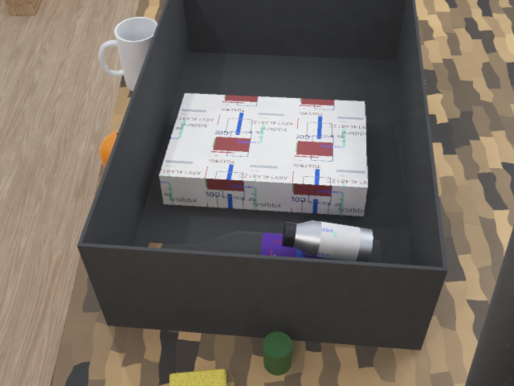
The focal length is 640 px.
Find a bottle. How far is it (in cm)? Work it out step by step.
Pixel: (329, 240)
Edge pixels: (283, 233), (371, 247)
Apparent size = √((371 - 283)² + (247 - 233)²) = 89 px
Physical size ≈ 10.6 cm
Distance from the camera = focal length × physical size / apparent size = 640 × 10.6 / 89 = 76.2 cm
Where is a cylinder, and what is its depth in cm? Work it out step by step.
Pixel: (277, 353)
Edge pixels: (277, 331), (277, 375)
Apparent size = 375 - 331 = 44 px
Physical size ≈ 5.4 cm
Distance from the camera = focal length × physical size / apparent size = 640 × 5.4 / 44 = 78.5 cm
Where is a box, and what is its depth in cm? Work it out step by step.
Pixel: (267, 154)
Edge pixels: (168, 147), (366, 159)
Apparent size = √((366 - 168)² + (159 - 147)²) = 198 px
Physical size ≈ 29.2 cm
Distance from the camera = focal length × physical size / apparent size = 640 × 29.2 / 198 = 94.4 cm
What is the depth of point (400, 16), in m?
1.12
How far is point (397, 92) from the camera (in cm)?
112.3
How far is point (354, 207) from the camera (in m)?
0.91
